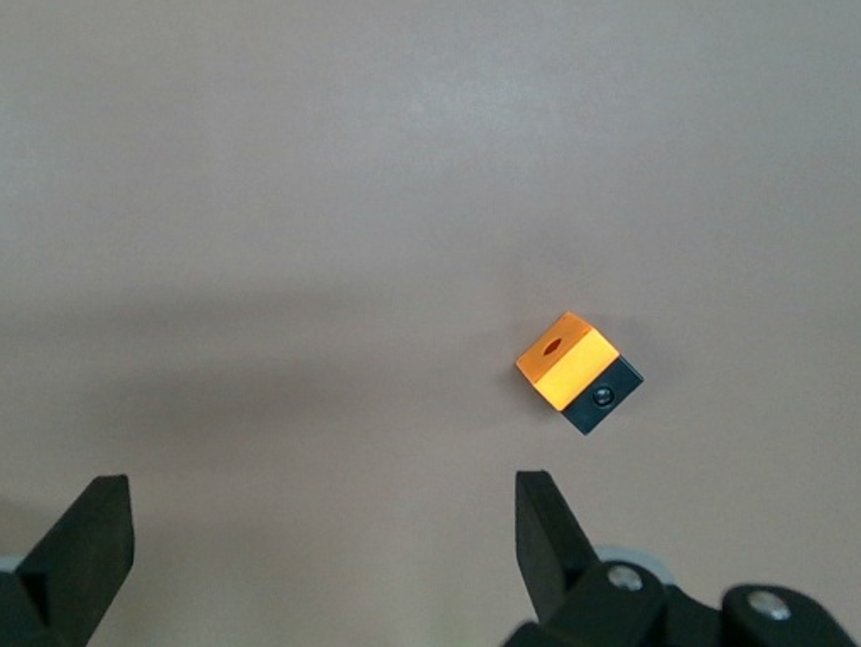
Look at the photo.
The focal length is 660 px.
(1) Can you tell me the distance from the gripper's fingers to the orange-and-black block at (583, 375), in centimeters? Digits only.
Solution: 44.1
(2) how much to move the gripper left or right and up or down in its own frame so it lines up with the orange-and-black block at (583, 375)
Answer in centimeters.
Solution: right 19.9, down 9.7
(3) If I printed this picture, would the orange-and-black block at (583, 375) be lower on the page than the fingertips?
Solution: no
